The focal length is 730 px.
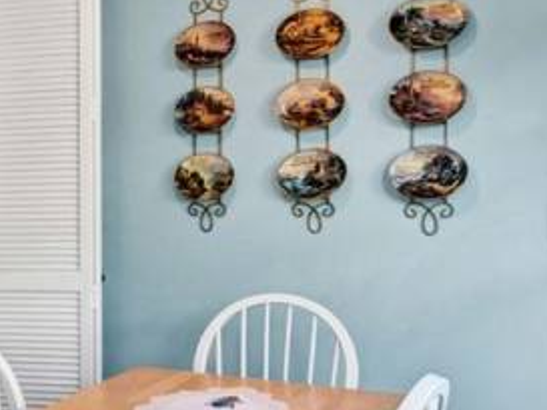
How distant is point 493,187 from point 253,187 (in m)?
0.78

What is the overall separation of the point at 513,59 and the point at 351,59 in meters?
0.49

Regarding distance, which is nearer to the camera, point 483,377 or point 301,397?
point 301,397

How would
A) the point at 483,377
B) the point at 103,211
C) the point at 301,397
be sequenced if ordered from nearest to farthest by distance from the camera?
the point at 301,397 → the point at 483,377 → the point at 103,211

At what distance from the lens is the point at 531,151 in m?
2.27

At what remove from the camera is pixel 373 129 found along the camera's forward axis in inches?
95.3

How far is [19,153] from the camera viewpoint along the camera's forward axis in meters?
2.66

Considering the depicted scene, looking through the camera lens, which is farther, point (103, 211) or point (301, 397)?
point (103, 211)

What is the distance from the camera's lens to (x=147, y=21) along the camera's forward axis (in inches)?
107

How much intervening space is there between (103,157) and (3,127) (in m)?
0.39

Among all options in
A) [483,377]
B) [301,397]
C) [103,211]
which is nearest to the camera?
[301,397]

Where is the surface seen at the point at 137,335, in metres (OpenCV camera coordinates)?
(-0.52, 0.49, 2.74)

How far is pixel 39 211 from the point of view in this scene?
8.64 feet

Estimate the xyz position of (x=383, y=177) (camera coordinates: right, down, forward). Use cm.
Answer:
(34, -9, 241)

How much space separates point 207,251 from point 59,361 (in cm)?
68

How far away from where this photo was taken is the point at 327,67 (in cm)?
247

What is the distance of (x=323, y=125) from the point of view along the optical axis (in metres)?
2.47

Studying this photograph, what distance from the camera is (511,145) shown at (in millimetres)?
2290

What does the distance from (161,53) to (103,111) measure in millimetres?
320

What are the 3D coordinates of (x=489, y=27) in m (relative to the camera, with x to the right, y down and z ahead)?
(0.64, -0.54, 2.30)

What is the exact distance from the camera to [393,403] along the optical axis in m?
1.87

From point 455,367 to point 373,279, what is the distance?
37 cm
